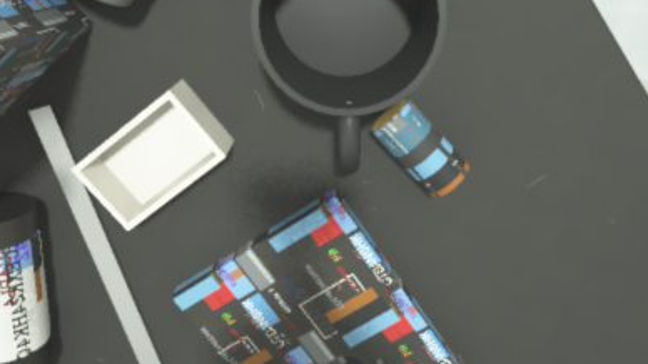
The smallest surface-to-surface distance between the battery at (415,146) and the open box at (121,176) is 8 centimetres.
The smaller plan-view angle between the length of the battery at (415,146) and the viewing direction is 46 deg.
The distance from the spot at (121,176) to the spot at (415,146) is 16 centimetres.
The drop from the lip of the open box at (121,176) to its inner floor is 3 centimetres.
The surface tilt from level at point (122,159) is 0 deg.
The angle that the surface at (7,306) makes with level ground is 38 deg.
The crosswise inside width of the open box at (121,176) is 4 centimetres.
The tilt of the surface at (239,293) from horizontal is 0 deg.
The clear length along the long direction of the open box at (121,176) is 6 centimetres.
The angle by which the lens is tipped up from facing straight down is 20 deg.
